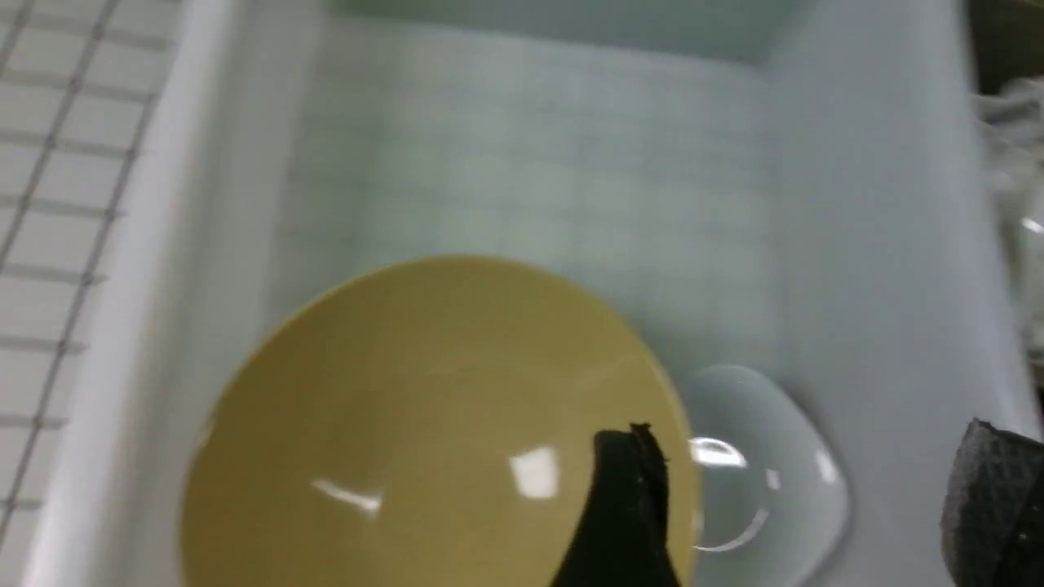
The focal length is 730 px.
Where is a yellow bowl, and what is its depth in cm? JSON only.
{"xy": [393, 467], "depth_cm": 38.5}
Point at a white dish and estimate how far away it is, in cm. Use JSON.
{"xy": [773, 479], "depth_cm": 43.1}
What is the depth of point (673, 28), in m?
0.536
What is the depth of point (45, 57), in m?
0.463
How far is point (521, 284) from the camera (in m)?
0.364
